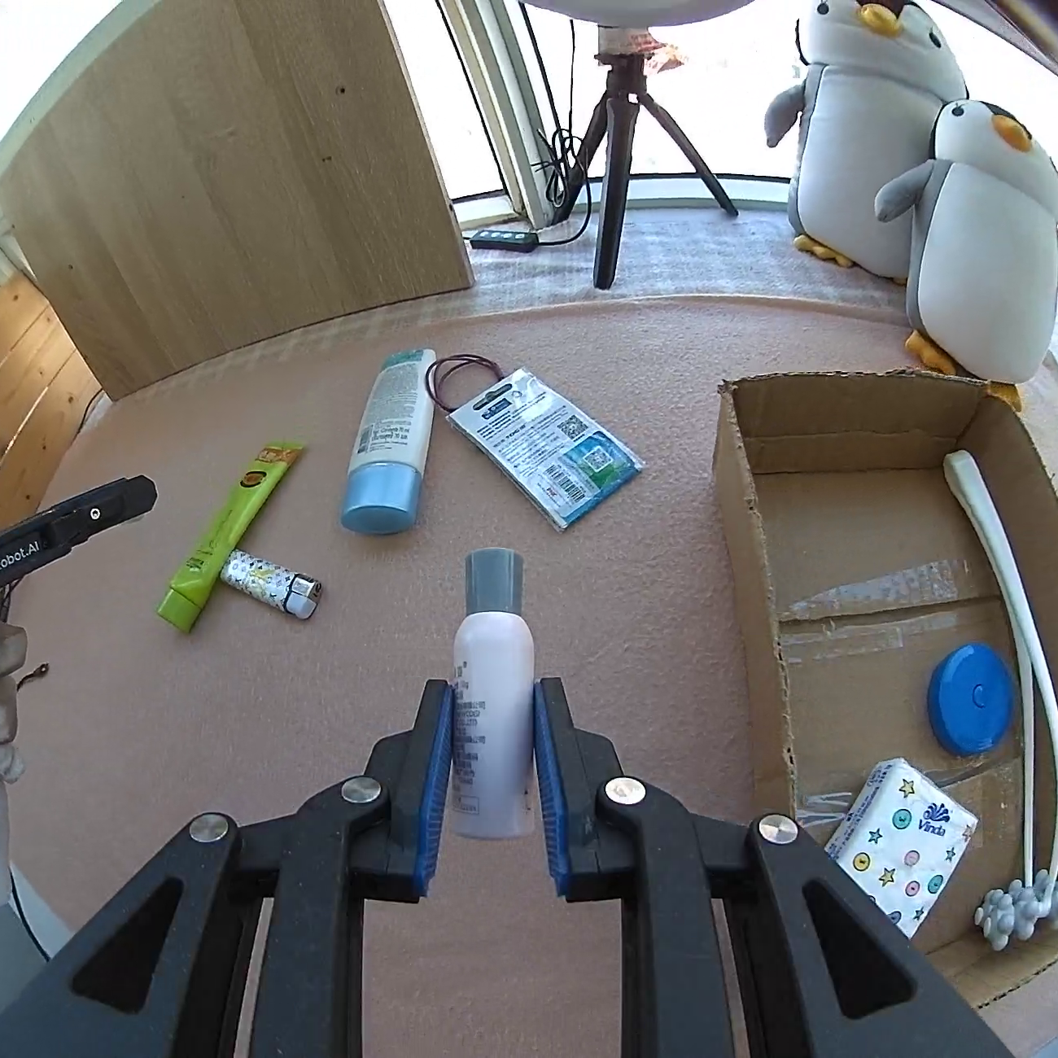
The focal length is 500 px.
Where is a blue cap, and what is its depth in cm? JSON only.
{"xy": [382, 494], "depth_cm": 25.6}
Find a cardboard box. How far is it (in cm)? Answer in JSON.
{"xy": [862, 570], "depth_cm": 18.7}
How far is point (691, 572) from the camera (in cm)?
21.8
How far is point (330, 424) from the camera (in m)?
0.340
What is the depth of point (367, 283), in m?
0.386
